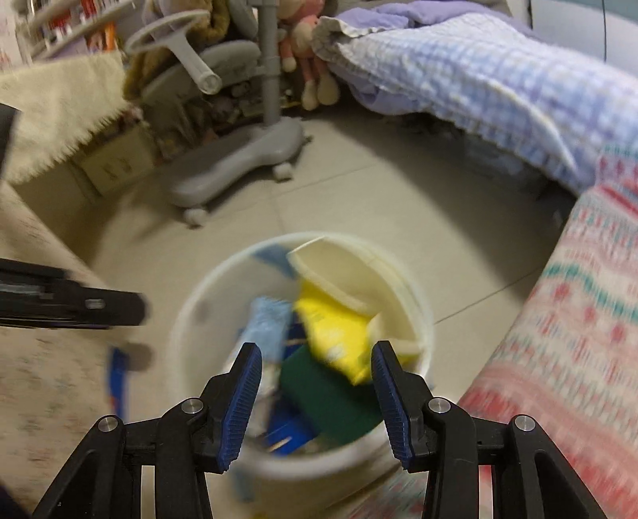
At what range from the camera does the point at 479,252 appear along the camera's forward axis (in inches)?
22.45

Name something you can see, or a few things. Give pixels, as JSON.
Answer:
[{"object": "white bin", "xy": [307, 451]}]

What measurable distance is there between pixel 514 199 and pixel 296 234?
31.07 inches

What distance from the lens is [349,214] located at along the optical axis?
749 millimetres

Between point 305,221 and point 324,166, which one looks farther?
point 324,166

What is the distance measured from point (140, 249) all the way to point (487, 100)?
3.676ft

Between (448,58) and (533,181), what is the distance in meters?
0.457

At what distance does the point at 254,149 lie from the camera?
0.841 metres

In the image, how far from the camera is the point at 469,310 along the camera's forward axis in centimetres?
48.2

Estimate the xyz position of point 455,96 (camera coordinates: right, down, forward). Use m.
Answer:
(0.312, -0.379, 0.466)

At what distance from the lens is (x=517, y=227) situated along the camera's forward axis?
591 mm

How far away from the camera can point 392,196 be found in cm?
77.2

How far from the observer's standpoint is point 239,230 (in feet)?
2.600

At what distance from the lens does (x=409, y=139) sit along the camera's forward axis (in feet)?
3.353

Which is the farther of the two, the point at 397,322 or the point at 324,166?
the point at 324,166

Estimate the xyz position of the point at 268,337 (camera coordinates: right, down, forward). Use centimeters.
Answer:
(-3.9, 5.8, 20.5)

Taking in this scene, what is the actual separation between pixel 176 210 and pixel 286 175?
18.24 inches
